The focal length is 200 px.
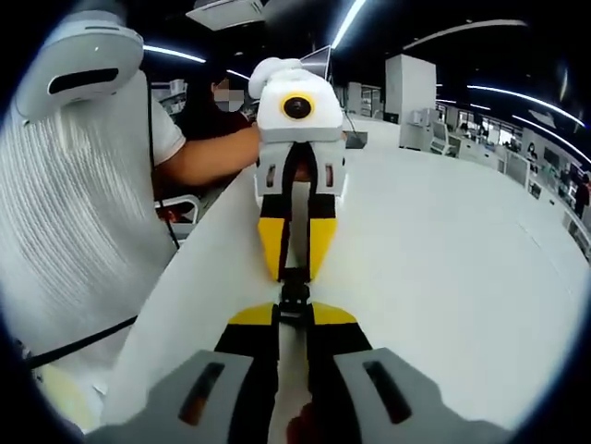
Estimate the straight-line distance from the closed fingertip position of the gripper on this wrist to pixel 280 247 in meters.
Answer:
0.049

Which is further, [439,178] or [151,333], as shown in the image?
[439,178]

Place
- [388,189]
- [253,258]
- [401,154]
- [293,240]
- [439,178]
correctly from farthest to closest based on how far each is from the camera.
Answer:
1. [401,154]
2. [439,178]
3. [388,189]
4. [293,240]
5. [253,258]

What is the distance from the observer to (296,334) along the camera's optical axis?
0.112 m

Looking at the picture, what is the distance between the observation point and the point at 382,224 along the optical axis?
21.5 centimetres

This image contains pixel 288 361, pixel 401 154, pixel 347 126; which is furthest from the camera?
pixel 347 126

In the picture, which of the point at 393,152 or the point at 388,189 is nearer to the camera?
the point at 388,189

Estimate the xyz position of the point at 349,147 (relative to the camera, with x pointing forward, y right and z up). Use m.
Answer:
(0.549, 0.167, 0.233)

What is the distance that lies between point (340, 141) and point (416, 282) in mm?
145

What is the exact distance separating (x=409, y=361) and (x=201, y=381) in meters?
0.117

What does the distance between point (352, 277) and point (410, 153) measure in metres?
0.662

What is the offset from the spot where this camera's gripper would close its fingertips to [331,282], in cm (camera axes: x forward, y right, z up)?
(2.0, 1.8, 1.0)

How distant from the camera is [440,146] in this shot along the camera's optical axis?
241.7cm

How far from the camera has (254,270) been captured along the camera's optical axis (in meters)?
0.158

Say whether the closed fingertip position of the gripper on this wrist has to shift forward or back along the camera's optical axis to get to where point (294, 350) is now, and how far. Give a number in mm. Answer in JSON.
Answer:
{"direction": "back", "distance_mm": 26}

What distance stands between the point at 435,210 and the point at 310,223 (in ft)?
0.744

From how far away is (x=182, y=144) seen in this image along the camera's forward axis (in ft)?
1.015

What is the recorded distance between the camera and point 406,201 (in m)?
0.267

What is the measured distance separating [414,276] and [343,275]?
67 mm

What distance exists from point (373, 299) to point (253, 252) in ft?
0.364

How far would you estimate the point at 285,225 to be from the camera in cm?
15.6

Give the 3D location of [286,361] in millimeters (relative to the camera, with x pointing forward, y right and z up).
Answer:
(95, -5, -80)

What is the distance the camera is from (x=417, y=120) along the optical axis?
322.6 centimetres

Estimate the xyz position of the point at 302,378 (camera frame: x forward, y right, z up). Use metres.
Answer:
(0.086, 0.004, -0.087)

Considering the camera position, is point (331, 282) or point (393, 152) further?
point (393, 152)

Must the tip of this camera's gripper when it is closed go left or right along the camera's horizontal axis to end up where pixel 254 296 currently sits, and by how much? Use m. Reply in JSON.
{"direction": "left", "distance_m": 0.041}

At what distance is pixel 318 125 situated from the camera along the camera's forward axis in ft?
0.492
